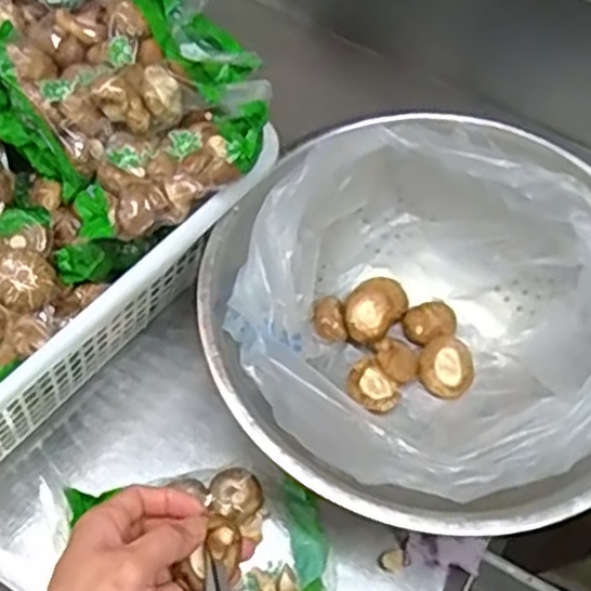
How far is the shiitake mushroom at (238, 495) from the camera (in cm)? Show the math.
Endpoints: (236, 467), (236, 524)
True size ≈ 4.5 cm
Size in pixels = 524 − 467 = 57 px
Focal length ≈ 760 px
Distance from the camera = focal length × true size ÷ size in pixels = 760 × 4.5 ÷ 57 = 60.0 cm
